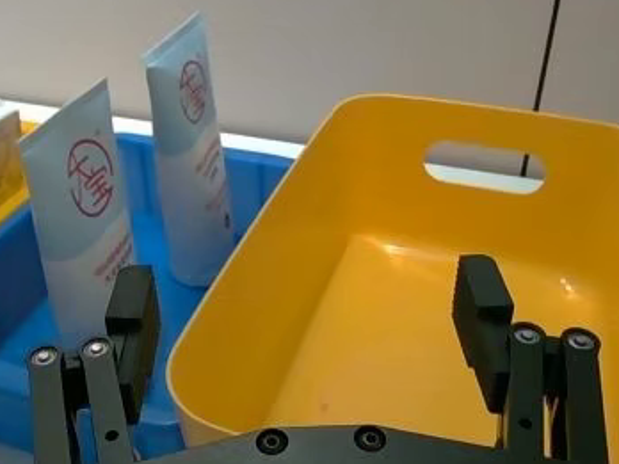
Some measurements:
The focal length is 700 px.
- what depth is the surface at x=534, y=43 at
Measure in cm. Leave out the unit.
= 57.6
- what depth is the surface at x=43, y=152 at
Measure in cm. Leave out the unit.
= 28.5
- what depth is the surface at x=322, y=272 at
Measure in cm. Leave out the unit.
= 47.3
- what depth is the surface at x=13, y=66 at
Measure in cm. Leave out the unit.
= 70.7
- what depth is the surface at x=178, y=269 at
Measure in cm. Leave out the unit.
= 46.0
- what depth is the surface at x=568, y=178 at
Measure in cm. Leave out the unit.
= 45.2
